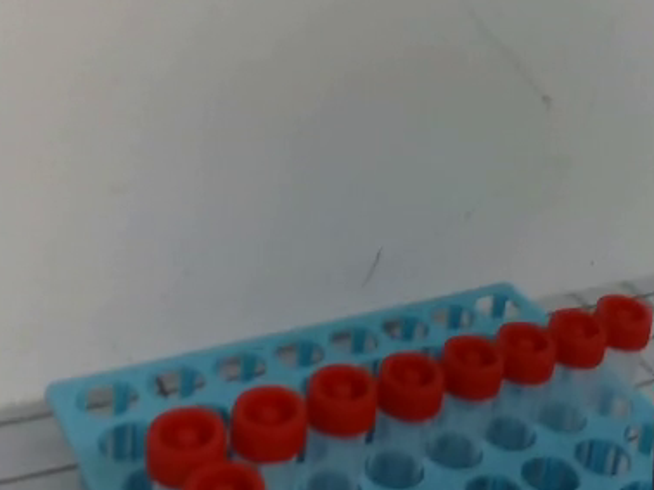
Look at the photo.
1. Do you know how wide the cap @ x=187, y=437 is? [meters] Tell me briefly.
About 0.028 metres, judging by the image.
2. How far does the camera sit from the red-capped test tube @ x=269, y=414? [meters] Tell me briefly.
I'd say 0.411 metres.
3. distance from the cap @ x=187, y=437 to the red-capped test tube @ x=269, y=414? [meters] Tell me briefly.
Best guess: 0.032 metres.
